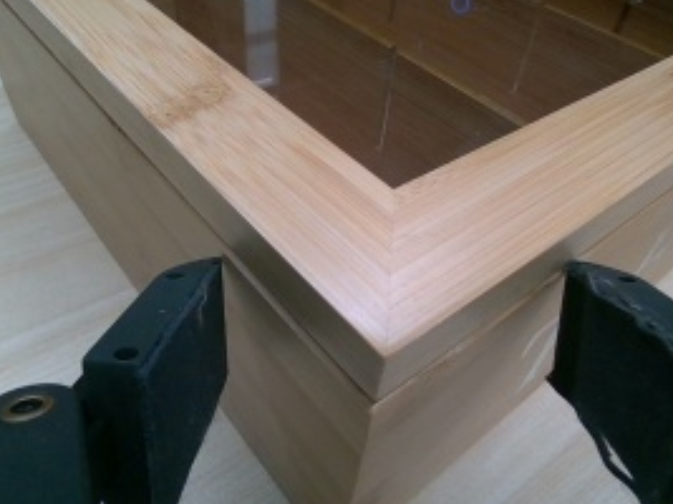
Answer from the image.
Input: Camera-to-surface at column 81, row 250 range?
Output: 7.7 inches
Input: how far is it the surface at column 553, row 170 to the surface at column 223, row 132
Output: 2.2 inches
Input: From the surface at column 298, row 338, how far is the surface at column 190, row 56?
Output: 2.4 inches
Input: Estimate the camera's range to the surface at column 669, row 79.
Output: 4.7 inches
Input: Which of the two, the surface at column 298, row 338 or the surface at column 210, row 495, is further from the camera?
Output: the surface at column 210, row 495
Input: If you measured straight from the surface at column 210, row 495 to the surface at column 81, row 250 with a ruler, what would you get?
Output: 4.1 inches
